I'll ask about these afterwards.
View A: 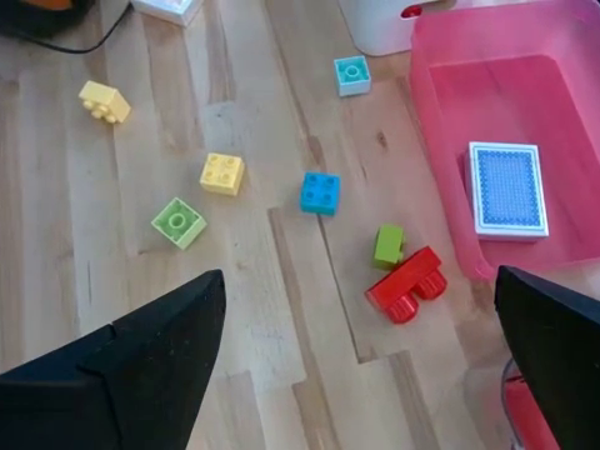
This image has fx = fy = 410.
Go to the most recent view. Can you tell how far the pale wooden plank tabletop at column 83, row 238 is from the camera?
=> Around 0.386 metres.
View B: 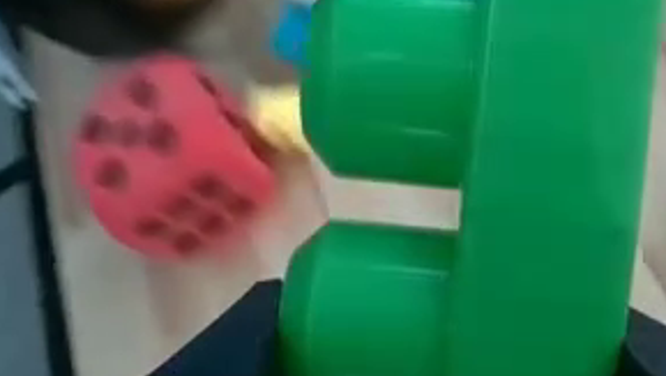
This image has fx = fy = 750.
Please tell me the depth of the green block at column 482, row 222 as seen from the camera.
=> Around 0.083 metres.
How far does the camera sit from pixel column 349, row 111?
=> Around 0.088 metres.
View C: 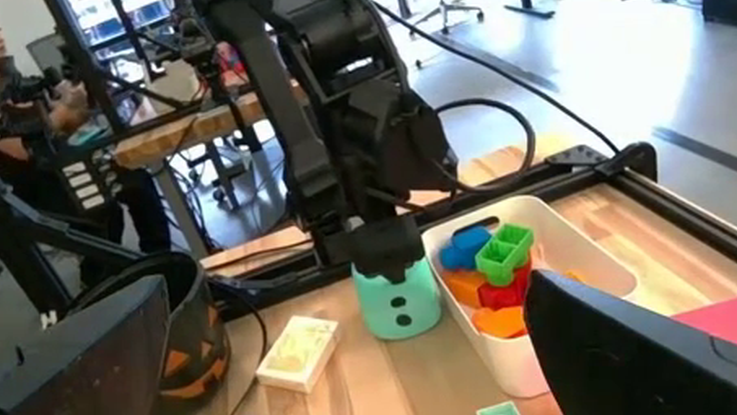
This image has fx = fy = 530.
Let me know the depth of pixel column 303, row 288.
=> Around 0.698 metres.
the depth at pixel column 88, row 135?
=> Around 1.691 metres.
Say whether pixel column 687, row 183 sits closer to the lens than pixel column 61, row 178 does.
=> No.
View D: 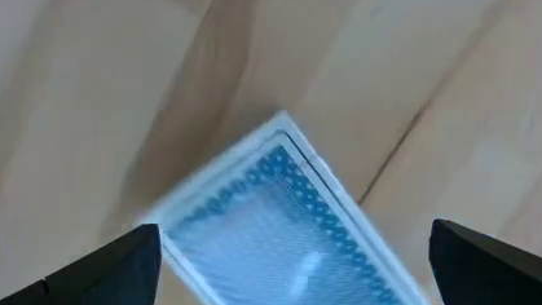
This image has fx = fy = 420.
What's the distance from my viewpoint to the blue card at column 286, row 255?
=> Around 0.148 metres.
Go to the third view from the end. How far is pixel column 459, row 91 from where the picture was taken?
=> Around 0.084 metres.
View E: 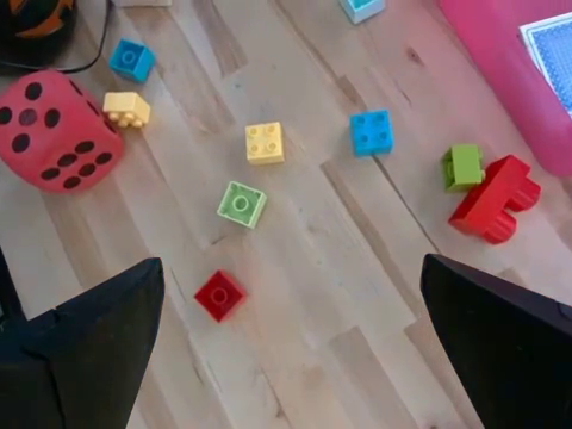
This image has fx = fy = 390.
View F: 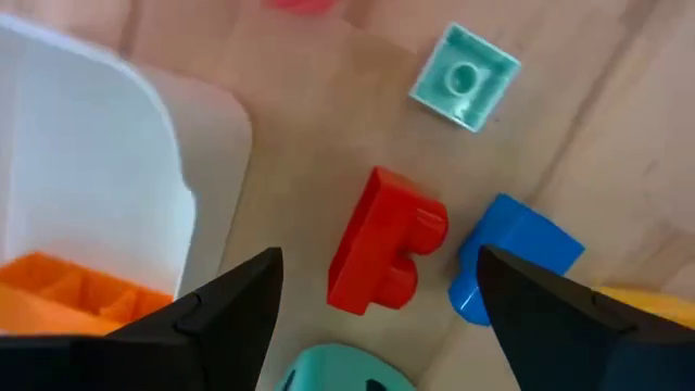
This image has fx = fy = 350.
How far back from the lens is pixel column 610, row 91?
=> Around 0.156 metres.
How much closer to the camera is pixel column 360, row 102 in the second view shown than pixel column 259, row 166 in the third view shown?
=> 3.038 metres.
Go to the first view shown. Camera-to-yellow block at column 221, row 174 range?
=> Around 0.377 metres.
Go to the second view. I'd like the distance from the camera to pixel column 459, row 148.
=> Around 0.086 metres.
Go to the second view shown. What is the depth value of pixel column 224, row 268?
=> Around 0.430 metres.
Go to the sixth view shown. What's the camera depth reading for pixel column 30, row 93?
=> Around 0.183 metres.
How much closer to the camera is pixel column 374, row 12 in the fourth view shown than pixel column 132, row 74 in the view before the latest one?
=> 0.223 metres.
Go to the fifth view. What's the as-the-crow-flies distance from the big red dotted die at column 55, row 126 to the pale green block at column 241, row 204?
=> Around 0.165 metres.
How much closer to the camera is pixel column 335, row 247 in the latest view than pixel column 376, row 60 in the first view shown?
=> 0.244 metres.
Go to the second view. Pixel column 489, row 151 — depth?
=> Around 0.082 metres.
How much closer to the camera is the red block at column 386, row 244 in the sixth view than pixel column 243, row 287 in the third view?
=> 0.534 metres.
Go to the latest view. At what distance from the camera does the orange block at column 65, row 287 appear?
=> Around 0.186 metres.
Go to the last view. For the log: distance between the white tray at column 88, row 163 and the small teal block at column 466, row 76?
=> Around 0.197 metres.
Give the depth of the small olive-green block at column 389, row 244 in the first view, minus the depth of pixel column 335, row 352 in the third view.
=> -0.257 metres.
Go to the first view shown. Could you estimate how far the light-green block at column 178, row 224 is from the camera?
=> Around 0.369 metres.
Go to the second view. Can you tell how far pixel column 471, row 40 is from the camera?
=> Around 0.084 metres.
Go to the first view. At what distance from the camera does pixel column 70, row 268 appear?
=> Around 0.378 metres.
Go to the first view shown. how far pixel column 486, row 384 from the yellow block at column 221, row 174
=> Around 0.290 metres.
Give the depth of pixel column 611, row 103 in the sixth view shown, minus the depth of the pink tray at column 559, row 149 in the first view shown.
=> -0.228 metres.
